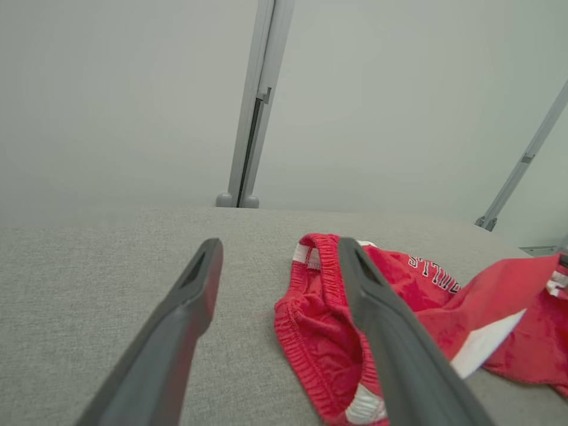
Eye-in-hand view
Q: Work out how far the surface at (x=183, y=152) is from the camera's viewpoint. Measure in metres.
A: about 0.649 m
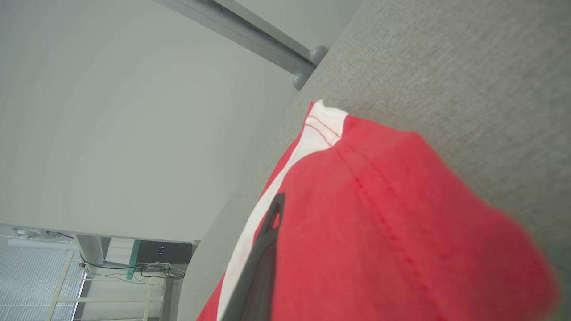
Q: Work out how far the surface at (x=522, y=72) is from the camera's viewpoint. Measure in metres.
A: about 0.071 m
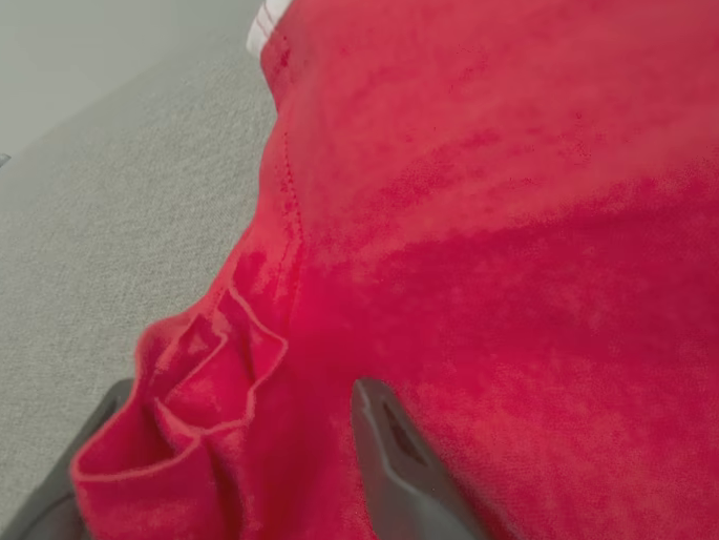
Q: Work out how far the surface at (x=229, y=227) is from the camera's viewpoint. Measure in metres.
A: about 0.171 m
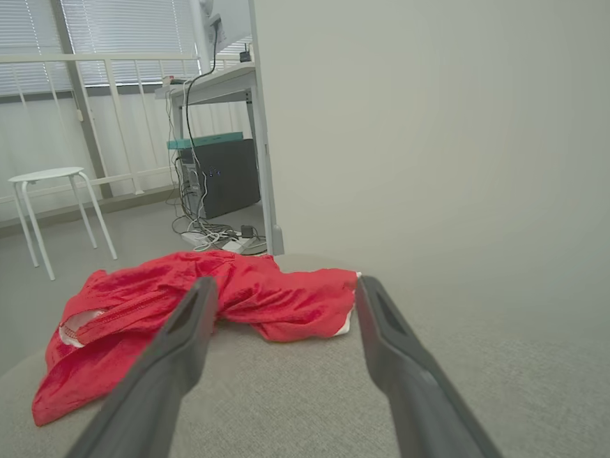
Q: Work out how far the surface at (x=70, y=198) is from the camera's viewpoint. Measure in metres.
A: about 2.395 m
